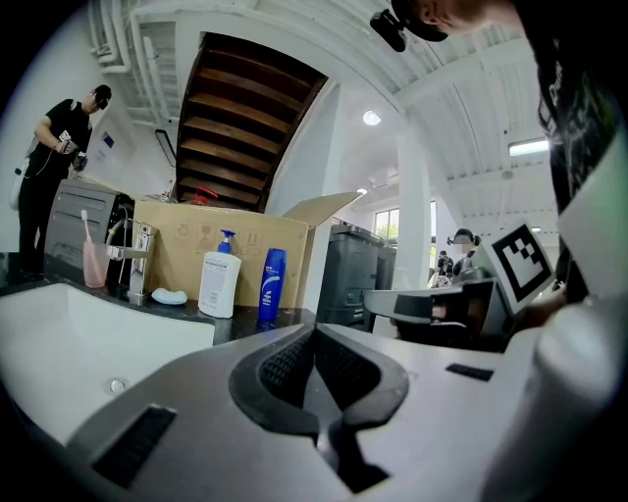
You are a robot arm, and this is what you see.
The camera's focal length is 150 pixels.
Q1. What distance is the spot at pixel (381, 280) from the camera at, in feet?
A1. 4.5 ft

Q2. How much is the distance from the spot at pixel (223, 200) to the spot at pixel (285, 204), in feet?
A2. 4.4 ft

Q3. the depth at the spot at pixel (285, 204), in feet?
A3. 4.7 ft

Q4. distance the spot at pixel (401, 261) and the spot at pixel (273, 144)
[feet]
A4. 6.3 ft

